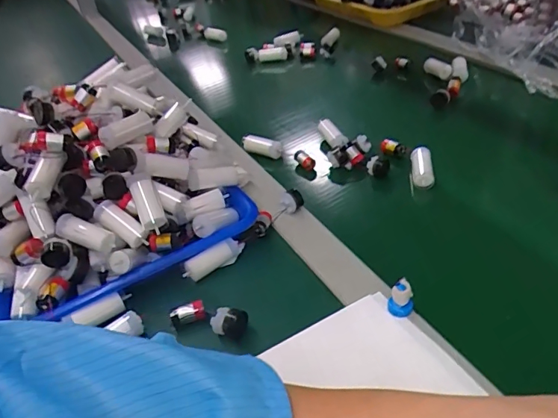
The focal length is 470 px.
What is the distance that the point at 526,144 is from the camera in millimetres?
760

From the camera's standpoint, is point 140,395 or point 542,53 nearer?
point 140,395

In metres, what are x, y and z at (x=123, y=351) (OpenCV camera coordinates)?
(-0.083, 0.076, 0.249)

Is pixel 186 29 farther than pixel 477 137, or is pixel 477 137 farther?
pixel 186 29

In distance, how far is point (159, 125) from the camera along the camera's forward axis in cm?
49.1

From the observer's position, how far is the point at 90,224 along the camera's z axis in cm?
40.1

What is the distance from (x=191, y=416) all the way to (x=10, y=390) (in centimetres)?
8.5

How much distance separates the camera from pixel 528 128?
75.2 cm

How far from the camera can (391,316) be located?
36.8 cm

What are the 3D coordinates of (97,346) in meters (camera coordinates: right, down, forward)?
(-0.096, 0.073, 0.247)

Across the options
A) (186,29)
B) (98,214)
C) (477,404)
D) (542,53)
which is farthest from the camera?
(186,29)

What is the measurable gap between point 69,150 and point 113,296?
12.9 cm

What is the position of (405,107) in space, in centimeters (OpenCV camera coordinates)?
(22.9, -18.6, 85.6)

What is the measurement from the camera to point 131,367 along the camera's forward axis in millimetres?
247

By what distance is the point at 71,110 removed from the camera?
454mm

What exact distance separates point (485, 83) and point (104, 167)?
1.979 ft

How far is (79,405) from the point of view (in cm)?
23.8

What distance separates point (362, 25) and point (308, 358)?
72.2 centimetres

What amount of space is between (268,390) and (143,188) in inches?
8.87

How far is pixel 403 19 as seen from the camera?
91.1 centimetres

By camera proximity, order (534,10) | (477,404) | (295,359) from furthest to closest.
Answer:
(534,10), (295,359), (477,404)

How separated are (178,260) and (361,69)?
32.60 inches

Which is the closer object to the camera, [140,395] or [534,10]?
[140,395]
